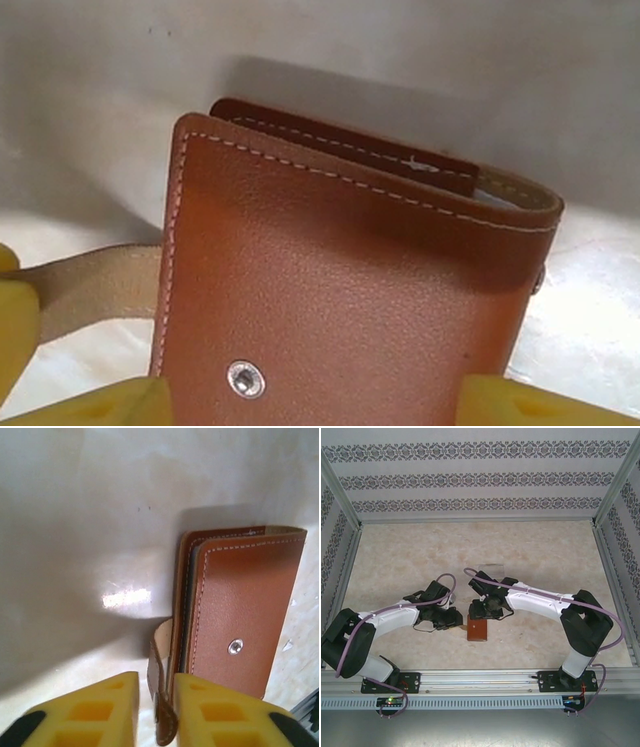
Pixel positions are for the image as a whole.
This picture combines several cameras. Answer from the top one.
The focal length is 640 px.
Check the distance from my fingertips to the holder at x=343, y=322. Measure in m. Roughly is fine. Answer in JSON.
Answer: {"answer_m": 0.03}
